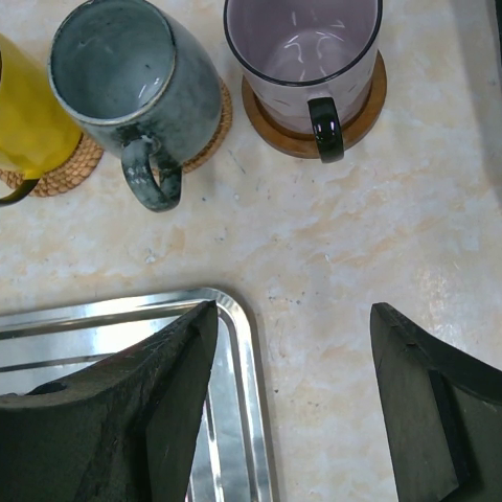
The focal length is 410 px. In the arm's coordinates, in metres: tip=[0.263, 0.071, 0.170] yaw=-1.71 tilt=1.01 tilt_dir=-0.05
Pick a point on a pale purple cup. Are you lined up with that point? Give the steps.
Pale purple cup: pixel (305, 52)
Spot straight below the gripper: (324, 309)
Error right in the picture ≈ -0.012 m
Error up in the picture ≈ 0.186 m
Picture right, in the arm's axes = (cos(yaw), sin(yaw)) = (cos(-1.71), sin(-1.71)) = (-0.139, -0.990)
Picture up, in the arm's axes = (-sin(yaw), cos(yaw)) = (0.990, -0.139)
Move = error right × picture right + error up × picture up = -0.012 × (-0.139, -0.990) + 0.186 × (0.990, -0.139) = (0.186, -0.014) m
Target = tip + move = (0.263, 0.071) + (0.186, -0.014) = (0.449, 0.057) m
Length of the move = √(0.186² + (-0.014)²) = 0.187 m
Lined up (within 0.02 m)? 0.187 ≥ 0.02, so no
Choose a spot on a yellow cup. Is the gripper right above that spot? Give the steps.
Yellow cup: pixel (22, 133)
Spot straight below the gripper: (324, 309)
Error right in the picture ≈ -0.197 m
Error up in the picture ≈ 0.115 m
Picture right, in the arm's axes = (cos(yaw), sin(yaw)) = (cos(-1.71), sin(-1.71)) = (-0.139, -0.990)
Picture up, in the arm's axes = (-sin(yaw), cos(yaw)) = (0.990, -0.139)
Move = error right × picture right + error up × picture up = -0.197 × (-0.139, -0.990) + 0.115 × (0.990, -0.139) = (0.141, 0.179) m
Target = tip + move = (0.263, 0.071) + (0.141, 0.179) = (0.404, 0.250) m
Length of the move = √(0.141² + 0.179²) = 0.228 m
Lined up (within 0.02 m)? 0.228 ≥ 0.02, so no
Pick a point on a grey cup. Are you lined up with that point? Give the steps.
Grey cup: pixel (131, 73)
Spot straight below the gripper: (324, 309)
Error right in the picture ≈ -0.141 m
Error up in the picture ≈ 0.172 m
Picture right, in the arm's axes = (cos(yaw), sin(yaw)) = (cos(-1.71), sin(-1.71)) = (-0.139, -0.990)
Picture up, in the arm's axes = (-sin(yaw), cos(yaw)) = (0.990, -0.139)
Move = error right × picture right + error up × picture up = -0.141 × (-0.139, -0.990) + 0.172 × (0.990, -0.139) = (0.190, 0.116) m
Target = tip + move = (0.263, 0.071) + (0.190, 0.116) = (0.453, 0.187) m
Length of the move = √(0.190² + 0.116²) = 0.223 m
Lined up (within 0.02 m)? 0.223 ≥ 0.02, so no
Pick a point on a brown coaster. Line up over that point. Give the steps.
Brown coaster: pixel (294, 143)
Spot straight below the gripper: (324, 309)
Error right in the picture ≈ -0.022 m
Error up in the picture ≈ 0.122 m
Picture right, in the arm's axes = (cos(yaw), sin(yaw)) = (cos(-1.71), sin(-1.71)) = (-0.139, -0.990)
Picture up, in the arm's axes = (-sin(yaw), cos(yaw)) = (0.990, -0.139)
Move = error right × picture right + error up × picture up = -0.022 × (-0.139, -0.990) + 0.122 × (0.990, -0.139) = (0.124, 0.005) m
Target = tip + move = (0.263, 0.071) + (0.124, 0.005) = (0.387, 0.076) m
Length of the move = √(0.124² + 0.005²) = 0.124 m
Already lined up (within 0.02 m)? 0.124 ≥ 0.02, so no
